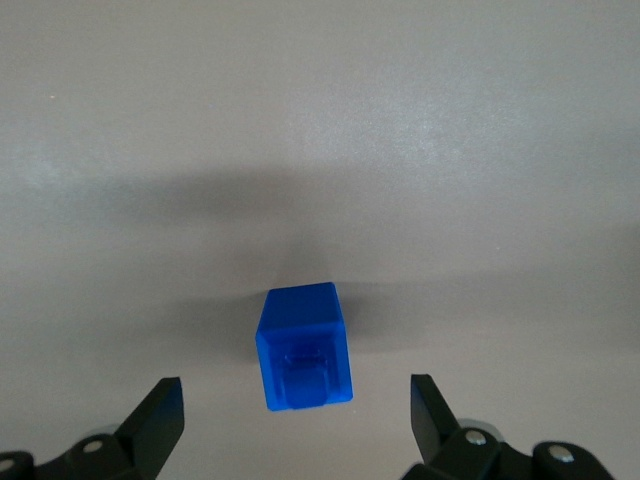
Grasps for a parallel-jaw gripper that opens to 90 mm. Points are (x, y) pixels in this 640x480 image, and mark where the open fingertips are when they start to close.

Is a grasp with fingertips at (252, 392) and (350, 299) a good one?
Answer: Yes

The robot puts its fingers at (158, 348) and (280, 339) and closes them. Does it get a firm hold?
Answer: No

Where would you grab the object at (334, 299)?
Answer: [[245, 358], [367, 344]]

